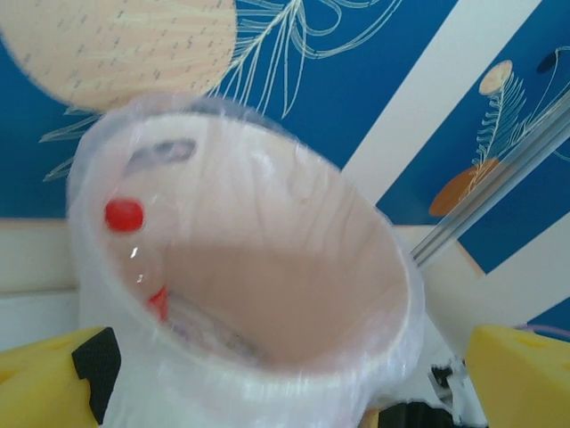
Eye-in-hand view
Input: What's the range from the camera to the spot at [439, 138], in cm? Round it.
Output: 54
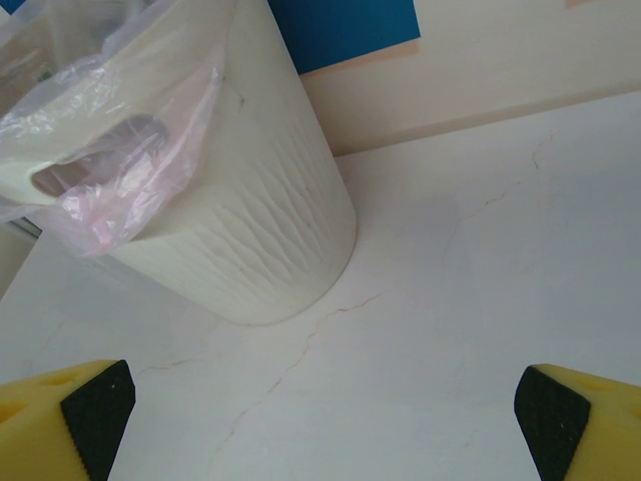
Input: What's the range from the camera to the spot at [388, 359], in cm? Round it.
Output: 36
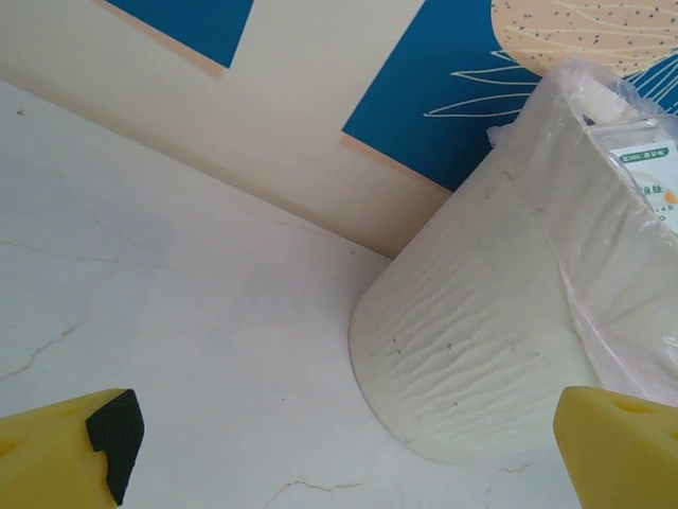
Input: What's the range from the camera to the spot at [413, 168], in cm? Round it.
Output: 46
